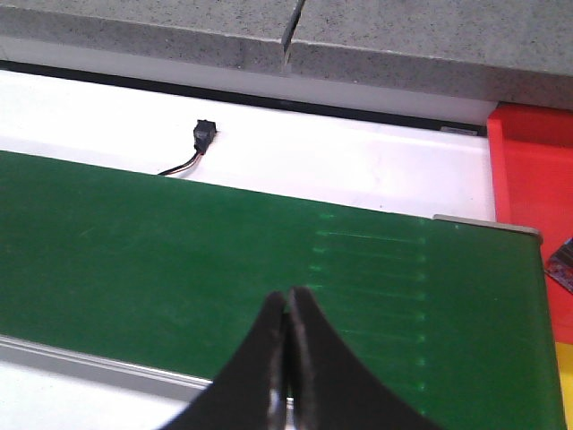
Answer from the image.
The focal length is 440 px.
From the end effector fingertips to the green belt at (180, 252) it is 22.0 centimetres.
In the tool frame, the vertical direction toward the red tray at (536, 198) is down.
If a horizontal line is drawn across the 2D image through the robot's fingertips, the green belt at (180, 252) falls above it.
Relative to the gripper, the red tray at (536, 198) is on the right.
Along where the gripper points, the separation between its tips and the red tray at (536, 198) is 31.1 centimetres.
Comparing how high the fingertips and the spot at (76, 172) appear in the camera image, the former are lower.
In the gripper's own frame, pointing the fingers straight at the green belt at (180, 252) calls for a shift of 8.0 centimetres to the left and 7.5 centimetres down.
